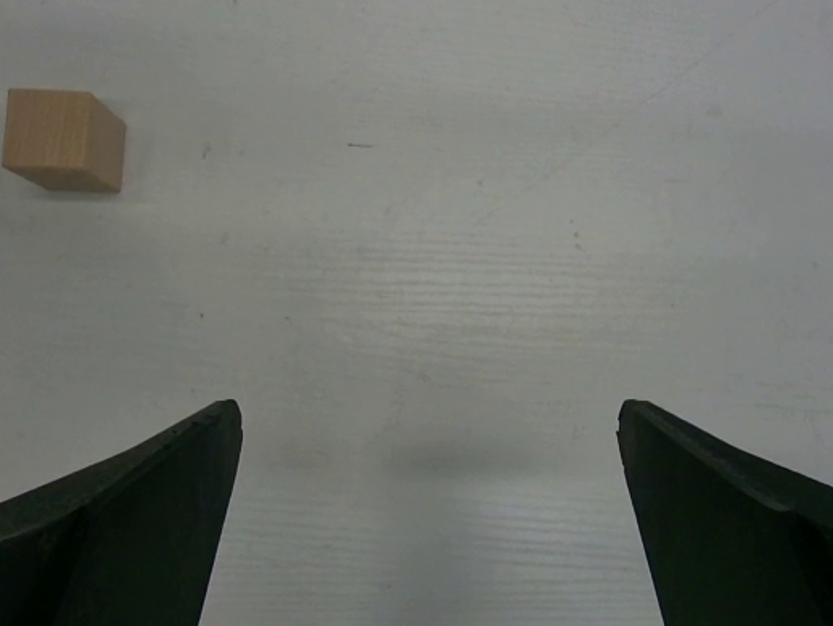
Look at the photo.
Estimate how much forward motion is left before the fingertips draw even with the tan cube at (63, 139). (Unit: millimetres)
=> 116 mm
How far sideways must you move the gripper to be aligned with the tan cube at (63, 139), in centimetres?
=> left: 13.5 cm
